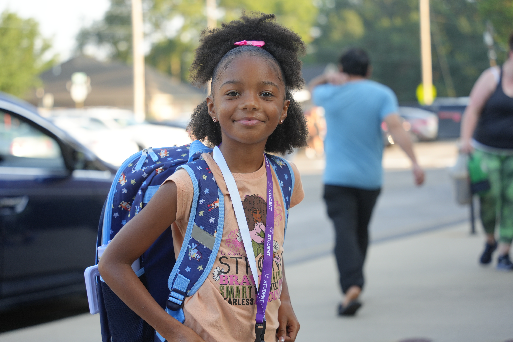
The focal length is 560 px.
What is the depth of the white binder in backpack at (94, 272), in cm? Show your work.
Edge pixels: (88, 303), (139, 259)
Real size ≈ 22.2 cm
Size in pixels = √((139 − 88)² + (303 − 259)²) = 67 px
Depth = focal length × real size / size in pixels = 560 × 22.2 / 67 = 185.6 cm
